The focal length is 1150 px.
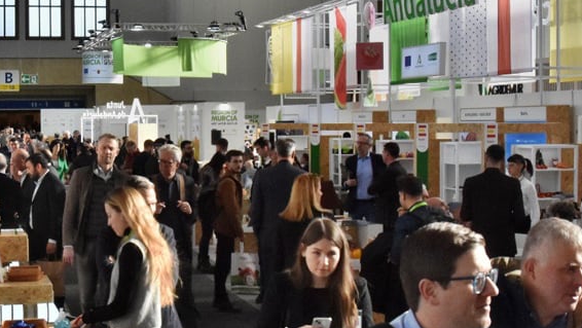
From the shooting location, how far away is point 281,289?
13.8 feet

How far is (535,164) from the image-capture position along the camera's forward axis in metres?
13.7

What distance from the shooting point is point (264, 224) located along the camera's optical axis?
871 centimetres

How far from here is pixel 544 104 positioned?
47.8 feet

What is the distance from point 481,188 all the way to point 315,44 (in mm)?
14145

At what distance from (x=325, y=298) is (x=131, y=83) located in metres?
32.8

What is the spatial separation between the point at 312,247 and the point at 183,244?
6171 mm

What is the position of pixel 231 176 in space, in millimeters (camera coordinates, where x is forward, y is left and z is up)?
(11316, 582, -121)

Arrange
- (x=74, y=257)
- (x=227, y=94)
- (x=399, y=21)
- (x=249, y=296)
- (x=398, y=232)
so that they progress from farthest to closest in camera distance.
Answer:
1. (x=227, y=94)
2. (x=399, y=21)
3. (x=249, y=296)
4. (x=74, y=257)
5. (x=398, y=232)

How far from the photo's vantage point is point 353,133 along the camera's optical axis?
59.3 feet

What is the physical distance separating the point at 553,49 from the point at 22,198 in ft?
22.9

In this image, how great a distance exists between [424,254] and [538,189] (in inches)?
454

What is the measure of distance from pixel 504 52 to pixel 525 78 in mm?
499

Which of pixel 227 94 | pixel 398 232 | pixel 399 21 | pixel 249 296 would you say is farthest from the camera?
pixel 227 94

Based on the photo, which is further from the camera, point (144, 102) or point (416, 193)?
point (144, 102)

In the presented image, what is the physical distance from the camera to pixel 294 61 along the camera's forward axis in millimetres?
22913

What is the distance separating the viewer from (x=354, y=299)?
4.26 m

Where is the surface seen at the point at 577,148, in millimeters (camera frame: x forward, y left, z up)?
(13525, -3261, 166)

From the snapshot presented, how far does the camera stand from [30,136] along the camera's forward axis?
25.1 m

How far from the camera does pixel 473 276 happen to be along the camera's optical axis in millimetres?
2301

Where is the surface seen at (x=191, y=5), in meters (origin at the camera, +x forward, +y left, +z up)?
(32.66, 2.81, 4.46)

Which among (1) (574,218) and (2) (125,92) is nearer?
(1) (574,218)

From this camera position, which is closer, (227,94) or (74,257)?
(74,257)
